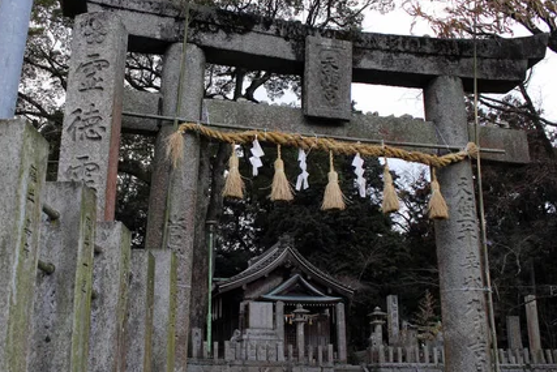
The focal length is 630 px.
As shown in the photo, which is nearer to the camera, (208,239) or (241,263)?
(208,239)

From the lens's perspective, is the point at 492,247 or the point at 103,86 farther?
the point at 492,247

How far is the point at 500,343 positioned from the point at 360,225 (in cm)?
719

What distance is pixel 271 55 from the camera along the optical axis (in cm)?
706

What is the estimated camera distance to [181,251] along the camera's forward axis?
19.8ft

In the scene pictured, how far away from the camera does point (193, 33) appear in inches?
264

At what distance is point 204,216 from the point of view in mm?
14330

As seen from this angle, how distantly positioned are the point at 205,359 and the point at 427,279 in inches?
518

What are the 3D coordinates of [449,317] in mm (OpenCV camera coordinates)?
(1894, 1466, 7144)

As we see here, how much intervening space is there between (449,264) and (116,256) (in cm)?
485

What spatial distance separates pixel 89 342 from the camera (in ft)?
10.3

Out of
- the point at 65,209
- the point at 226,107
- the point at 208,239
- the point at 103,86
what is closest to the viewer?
the point at 65,209

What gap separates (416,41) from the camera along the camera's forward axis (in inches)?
300

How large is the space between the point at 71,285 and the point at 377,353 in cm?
1472

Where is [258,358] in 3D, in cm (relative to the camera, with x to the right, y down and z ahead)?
(-44, 385, 1408)

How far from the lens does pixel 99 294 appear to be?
327cm

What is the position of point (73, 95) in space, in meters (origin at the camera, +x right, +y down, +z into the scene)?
(-1.88, -0.83, 5.69)

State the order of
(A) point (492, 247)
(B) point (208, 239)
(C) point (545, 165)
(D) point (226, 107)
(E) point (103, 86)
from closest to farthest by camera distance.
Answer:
(E) point (103, 86) → (D) point (226, 107) → (C) point (545, 165) → (B) point (208, 239) → (A) point (492, 247)

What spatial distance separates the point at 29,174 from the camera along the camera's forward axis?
7.35ft

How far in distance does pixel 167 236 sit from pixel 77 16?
2.31 m

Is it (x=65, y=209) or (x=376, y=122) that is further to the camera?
(x=376, y=122)

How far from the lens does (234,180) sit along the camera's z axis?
6527mm

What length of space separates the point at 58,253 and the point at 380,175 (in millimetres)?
26291
